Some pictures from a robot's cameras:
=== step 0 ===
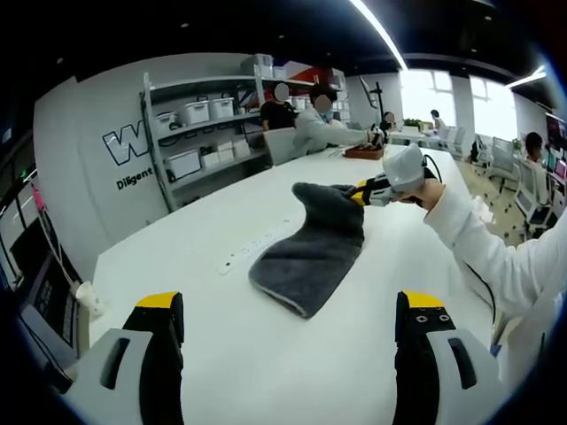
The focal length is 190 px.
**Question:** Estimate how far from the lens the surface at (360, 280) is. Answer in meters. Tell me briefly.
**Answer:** Maybe 0.32 m.

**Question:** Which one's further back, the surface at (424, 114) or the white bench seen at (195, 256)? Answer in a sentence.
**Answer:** My answer is the surface at (424, 114).

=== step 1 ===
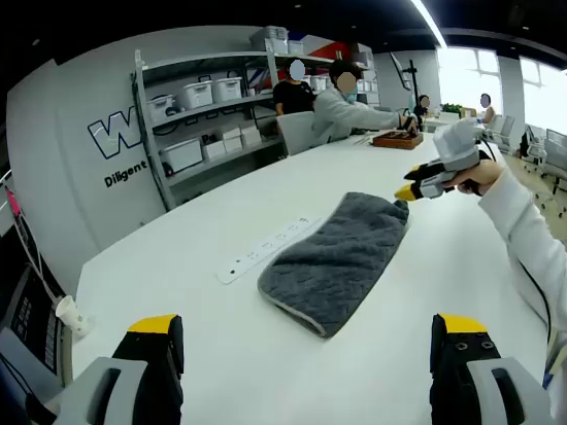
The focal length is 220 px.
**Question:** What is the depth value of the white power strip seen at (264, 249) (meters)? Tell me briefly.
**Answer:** 0.48 m.

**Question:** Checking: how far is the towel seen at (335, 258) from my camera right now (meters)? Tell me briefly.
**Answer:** Looks like 0.35 m.

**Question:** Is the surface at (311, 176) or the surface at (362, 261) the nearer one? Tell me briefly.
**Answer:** The surface at (362, 261).

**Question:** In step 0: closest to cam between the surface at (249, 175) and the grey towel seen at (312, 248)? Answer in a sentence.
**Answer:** Pretty sure it's the grey towel seen at (312, 248).

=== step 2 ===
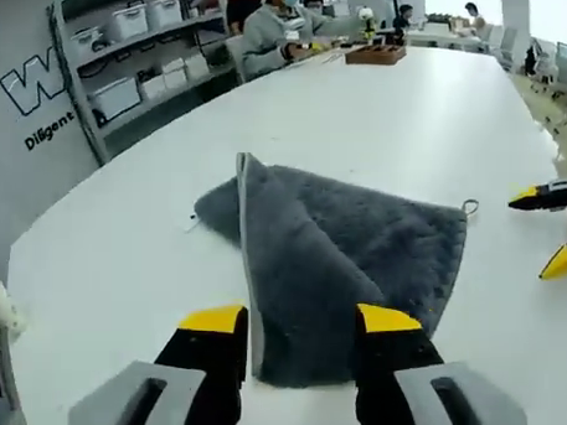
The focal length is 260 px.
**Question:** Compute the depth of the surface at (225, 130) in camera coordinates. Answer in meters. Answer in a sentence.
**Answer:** It's roughly 0.69 m from the lens.

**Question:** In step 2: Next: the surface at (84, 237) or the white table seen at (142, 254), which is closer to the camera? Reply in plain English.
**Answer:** The white table seen at (142, 254), by the look of it.

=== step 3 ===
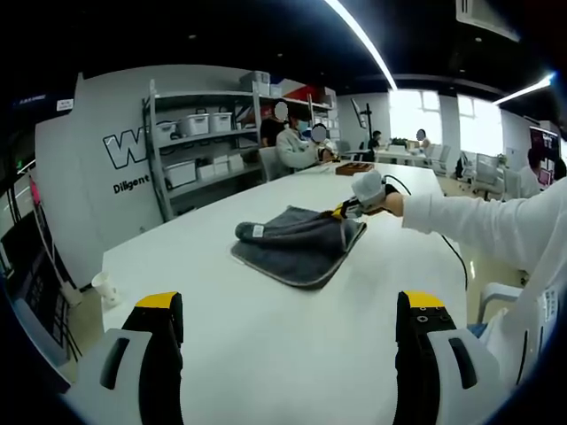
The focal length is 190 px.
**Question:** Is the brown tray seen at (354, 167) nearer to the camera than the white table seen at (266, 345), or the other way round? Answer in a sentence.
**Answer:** It looks like the white table is nearer.

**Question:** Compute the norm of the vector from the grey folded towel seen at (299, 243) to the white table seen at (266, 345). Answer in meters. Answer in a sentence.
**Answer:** It's about 0.31 m.

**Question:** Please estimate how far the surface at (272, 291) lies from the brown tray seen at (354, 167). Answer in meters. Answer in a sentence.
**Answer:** The distance is about 1.31 m.

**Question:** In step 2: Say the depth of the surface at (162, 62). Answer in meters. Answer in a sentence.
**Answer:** I'd estimate 2.22 m.

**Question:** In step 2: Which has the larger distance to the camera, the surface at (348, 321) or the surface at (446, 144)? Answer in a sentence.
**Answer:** The surface at (446, 144) lies farther out.

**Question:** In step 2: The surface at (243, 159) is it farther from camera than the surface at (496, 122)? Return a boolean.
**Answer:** False

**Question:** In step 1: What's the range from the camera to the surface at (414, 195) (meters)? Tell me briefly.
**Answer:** Looks like 0.35 m.

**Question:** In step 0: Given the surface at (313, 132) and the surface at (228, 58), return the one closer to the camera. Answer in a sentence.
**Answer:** It looks like the surface at (313, 132) is nearer.

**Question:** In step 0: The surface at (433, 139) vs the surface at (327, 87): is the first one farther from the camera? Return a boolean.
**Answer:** True

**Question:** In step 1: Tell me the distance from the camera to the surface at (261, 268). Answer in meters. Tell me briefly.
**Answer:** Estimated at 0.43 m.

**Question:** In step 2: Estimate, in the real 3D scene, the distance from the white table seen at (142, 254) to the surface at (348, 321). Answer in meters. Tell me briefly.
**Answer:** Best guess: 0.33 m.

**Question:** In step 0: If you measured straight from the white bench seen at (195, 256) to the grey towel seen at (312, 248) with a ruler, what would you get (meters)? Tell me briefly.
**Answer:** 0.33 m or so.

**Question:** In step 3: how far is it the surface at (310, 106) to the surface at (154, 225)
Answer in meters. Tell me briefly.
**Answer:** roughly 3.57 m

